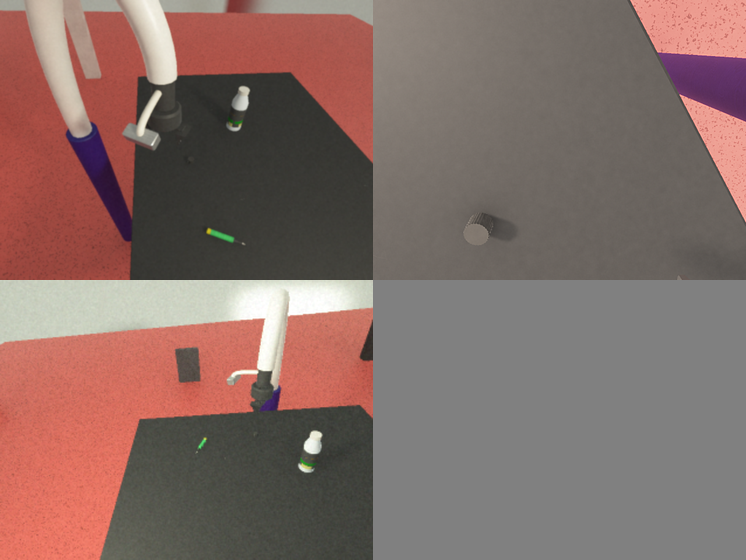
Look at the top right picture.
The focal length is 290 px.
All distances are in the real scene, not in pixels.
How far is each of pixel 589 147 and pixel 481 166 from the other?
73 mm

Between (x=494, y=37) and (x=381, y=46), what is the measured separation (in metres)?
0.07

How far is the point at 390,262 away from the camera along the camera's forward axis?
0.22m

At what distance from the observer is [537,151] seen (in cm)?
19.3

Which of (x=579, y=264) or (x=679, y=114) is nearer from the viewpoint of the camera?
(x=679, y=114)

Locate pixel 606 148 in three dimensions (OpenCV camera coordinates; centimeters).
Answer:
(3.1, 0.5, 19.1)

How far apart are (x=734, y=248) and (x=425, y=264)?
22.9 cm

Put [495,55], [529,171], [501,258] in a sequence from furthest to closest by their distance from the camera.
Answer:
[501,258], [529,171], [495,55]

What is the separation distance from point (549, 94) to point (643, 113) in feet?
0.20

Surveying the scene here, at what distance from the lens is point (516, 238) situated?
8.40 inches

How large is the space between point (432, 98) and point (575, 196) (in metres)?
0.11

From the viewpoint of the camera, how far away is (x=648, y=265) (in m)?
0.22

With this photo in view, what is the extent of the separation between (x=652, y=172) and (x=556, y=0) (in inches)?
4.83

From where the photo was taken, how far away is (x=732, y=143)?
1149mm

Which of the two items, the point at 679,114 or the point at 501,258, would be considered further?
the point at 501,258

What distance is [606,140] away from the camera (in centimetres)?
19.0

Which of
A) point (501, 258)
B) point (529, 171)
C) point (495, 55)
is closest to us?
point (495, 55)

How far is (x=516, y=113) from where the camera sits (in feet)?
0.61

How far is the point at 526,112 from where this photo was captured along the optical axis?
0.18 m

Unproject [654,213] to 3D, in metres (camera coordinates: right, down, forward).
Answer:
(0.066, 0.051, 0.205)

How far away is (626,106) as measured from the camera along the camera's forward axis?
18.3cm

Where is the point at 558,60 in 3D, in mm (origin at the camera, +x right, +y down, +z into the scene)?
(-1, -47, 175)
